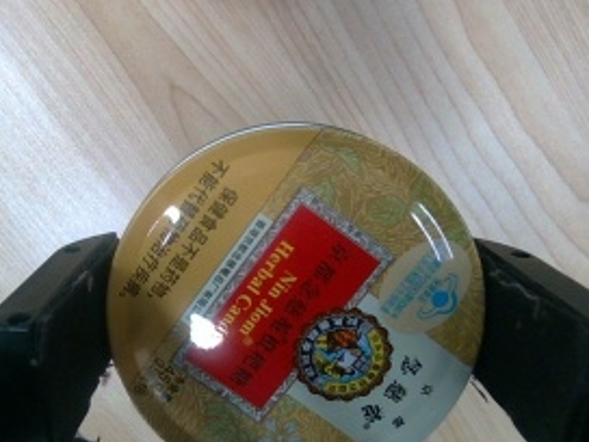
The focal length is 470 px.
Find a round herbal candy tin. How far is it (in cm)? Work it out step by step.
Position in the image: (295, 282)
Edge pixels: (109, 305), (481, 305)
Size in pixels = 481 − 109 = 372 px
Actual size ≈ 6.6 cm
Distance from the camera = focal length × actual size ÷ size in pixels = 470 × 6.6 ÷ 372 = 8.3 cm
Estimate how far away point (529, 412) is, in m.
0.075
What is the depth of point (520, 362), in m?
0.077
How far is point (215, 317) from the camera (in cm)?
8.2
